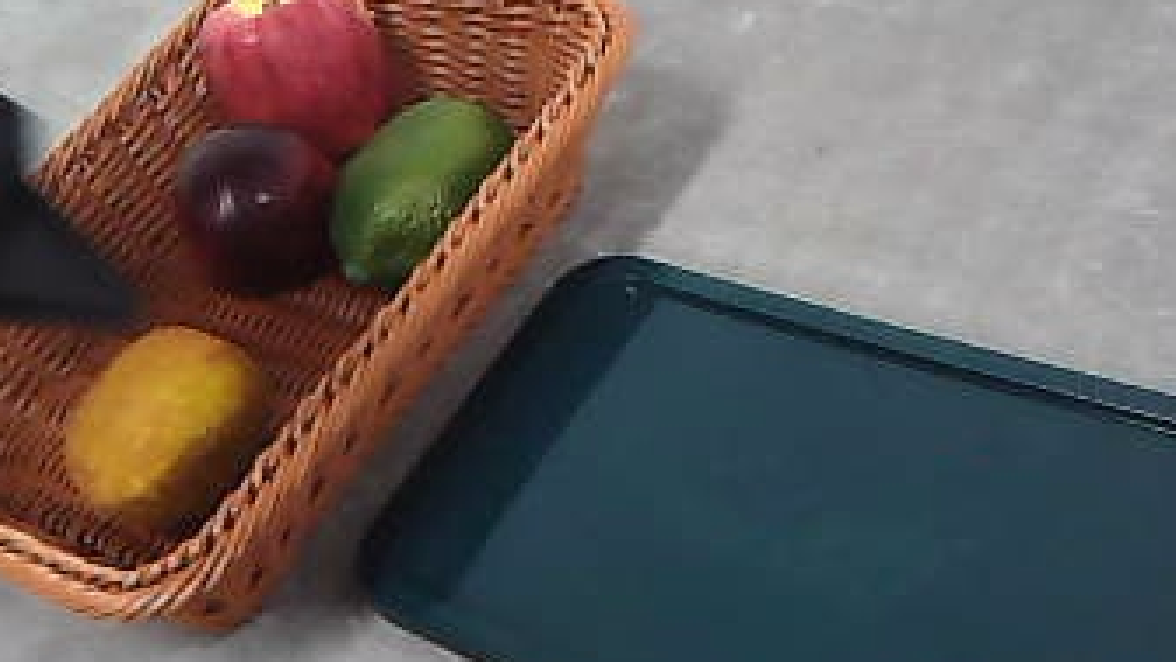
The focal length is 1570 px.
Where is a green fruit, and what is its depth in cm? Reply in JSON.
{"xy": [425, 162], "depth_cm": 53.7}
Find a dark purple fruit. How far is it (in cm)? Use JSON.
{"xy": [257, 183], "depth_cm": 54.7}
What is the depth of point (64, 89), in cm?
74.0
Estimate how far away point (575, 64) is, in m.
0.544
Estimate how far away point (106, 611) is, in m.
0.447
